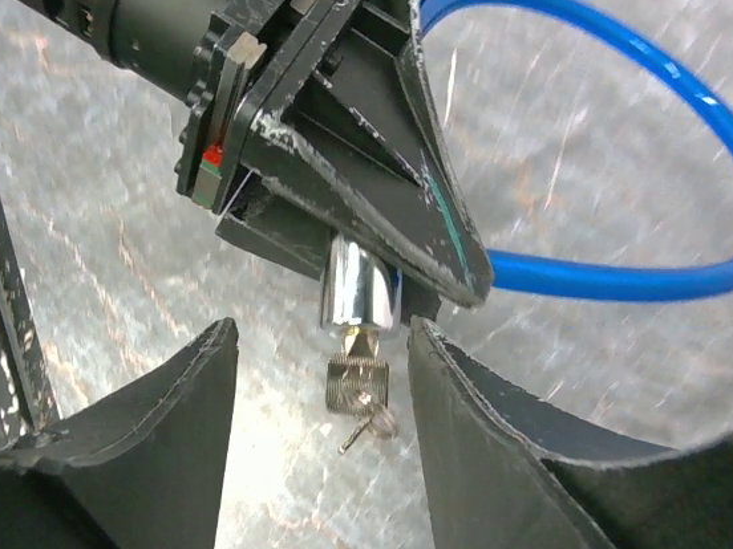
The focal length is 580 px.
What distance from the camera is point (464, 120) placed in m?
0.390

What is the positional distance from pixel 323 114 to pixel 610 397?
0.223 m

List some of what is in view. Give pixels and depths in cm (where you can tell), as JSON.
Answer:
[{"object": "blue cable", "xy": [697, 104]}, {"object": "key", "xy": [360, 386], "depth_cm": 15.6}, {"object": "chrome lock barrel", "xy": [359, 287], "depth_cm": 16.2}]

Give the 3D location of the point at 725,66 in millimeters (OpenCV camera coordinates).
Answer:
(247, -143, 407)

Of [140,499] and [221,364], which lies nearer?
[140,499]

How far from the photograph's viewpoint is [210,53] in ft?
0.446

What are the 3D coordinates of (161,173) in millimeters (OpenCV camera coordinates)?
(-138, -68, 376)

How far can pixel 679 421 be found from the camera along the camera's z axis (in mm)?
293

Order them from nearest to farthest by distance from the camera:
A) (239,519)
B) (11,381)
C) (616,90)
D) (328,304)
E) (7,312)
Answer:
(328,304)
(239,519)
(11,381)
(7,312)
(616,90)

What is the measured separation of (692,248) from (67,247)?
0.375 m

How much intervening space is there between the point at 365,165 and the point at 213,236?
0.695ft

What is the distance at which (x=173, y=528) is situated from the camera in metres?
0.085

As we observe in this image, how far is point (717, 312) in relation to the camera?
320mm

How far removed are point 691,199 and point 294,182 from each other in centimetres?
29.7

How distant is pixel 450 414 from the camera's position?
9.9cm

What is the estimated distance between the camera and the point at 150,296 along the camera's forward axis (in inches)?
13.06

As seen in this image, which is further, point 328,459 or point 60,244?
point 60,244

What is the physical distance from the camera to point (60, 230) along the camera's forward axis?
0.356m
